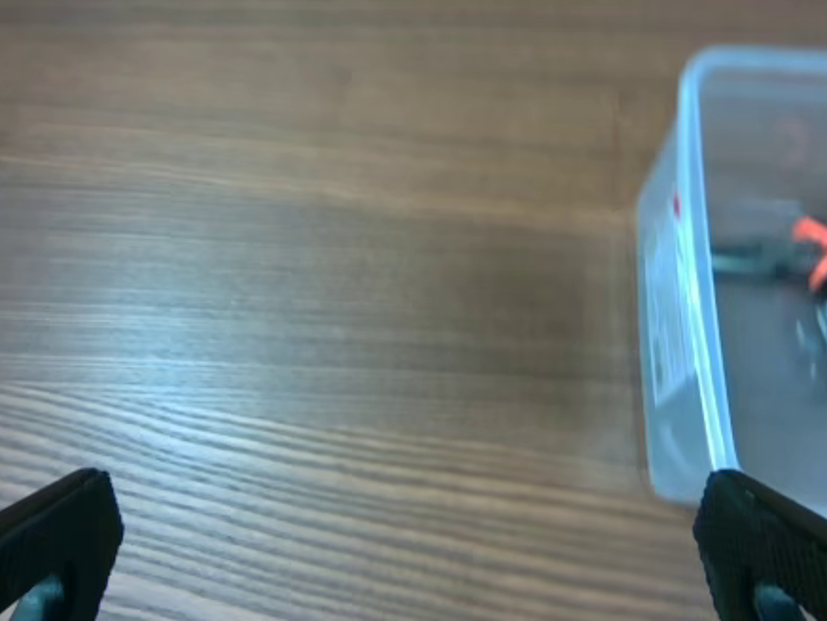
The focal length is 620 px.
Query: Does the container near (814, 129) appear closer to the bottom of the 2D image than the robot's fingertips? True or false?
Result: false
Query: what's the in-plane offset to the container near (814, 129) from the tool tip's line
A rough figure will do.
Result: 7 inches to the right and 0 inches up
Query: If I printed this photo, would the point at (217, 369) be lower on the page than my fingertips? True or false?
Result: false
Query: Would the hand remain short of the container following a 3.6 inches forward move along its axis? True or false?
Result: true
